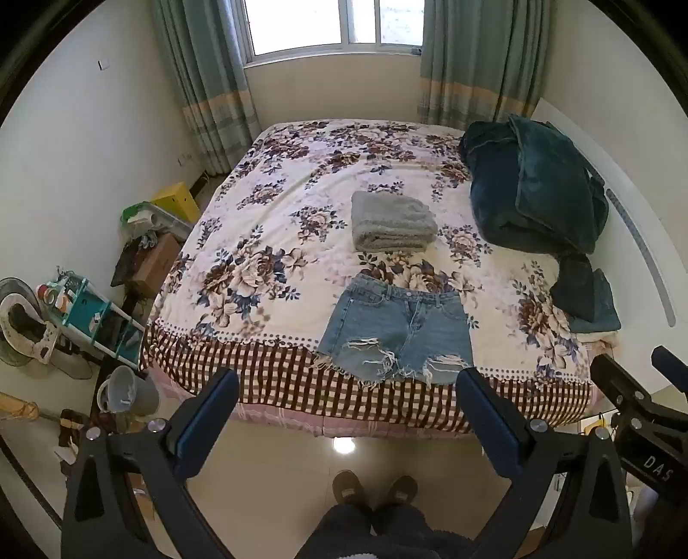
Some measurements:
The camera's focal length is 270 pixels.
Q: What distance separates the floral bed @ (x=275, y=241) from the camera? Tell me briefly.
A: Somewhere near 98 cm.
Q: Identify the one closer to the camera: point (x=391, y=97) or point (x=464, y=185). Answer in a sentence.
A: It's point (x=464, y=185).
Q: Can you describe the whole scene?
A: This is a bedroom seen from above, with a bed in the middle and a curtained window behind it. Some clothing and folded fabric lie on the bed, and assorted household items are gathered along the left wall. A person's feet are visible on the floor at the bottom, between dark gripper parts.
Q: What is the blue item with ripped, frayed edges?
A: It is a pair of denim shorts.
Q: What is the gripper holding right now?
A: Nothing.
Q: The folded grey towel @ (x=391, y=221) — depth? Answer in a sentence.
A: It's about 89 cm away.
